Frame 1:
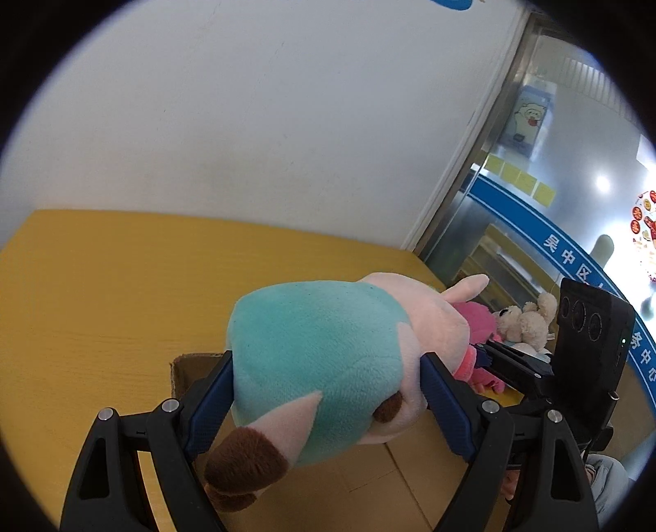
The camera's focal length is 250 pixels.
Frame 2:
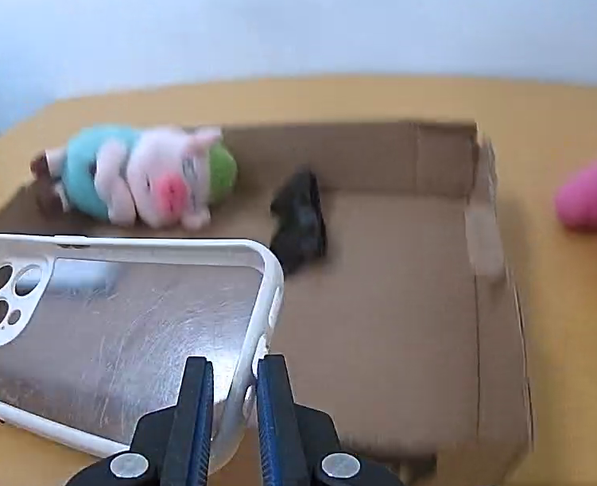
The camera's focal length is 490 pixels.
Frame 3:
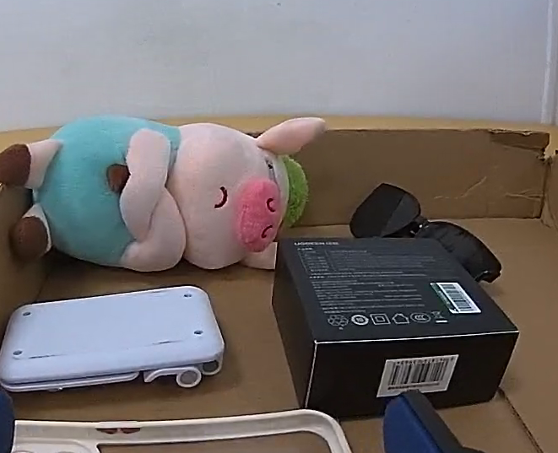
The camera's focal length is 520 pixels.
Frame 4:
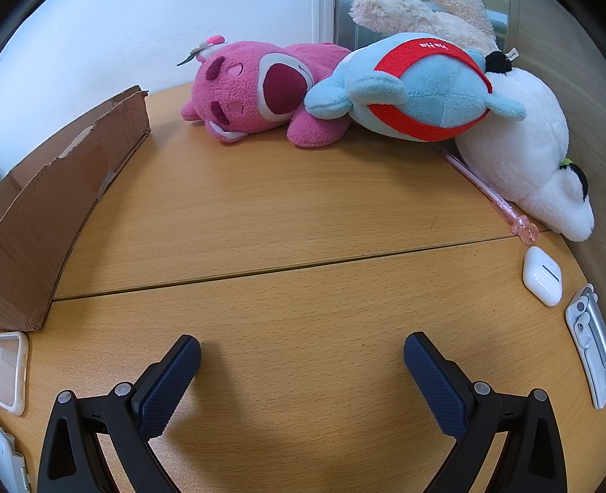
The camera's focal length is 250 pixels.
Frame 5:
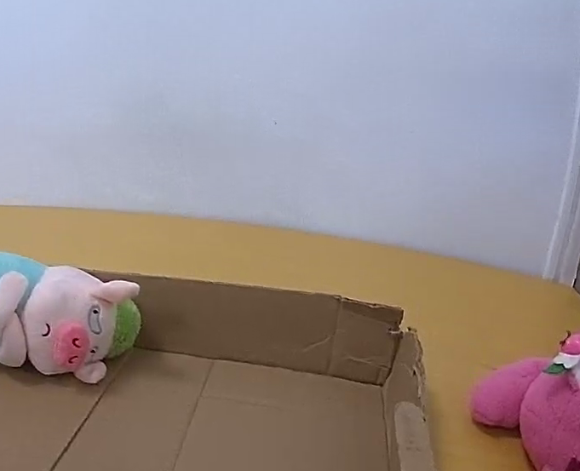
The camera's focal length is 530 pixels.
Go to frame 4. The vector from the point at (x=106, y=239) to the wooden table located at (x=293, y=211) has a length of 154 mm.
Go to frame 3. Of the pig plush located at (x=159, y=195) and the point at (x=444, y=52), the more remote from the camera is the point at (x=444, y=52).
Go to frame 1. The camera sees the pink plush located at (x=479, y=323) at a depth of 540 mm.
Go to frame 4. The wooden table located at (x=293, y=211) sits 161 mm from the camera.
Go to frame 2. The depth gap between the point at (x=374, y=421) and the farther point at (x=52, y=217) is 186 mm.
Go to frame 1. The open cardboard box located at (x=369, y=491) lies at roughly 232 mm from the camera.
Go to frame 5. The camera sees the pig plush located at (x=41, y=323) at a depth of 395 mm.
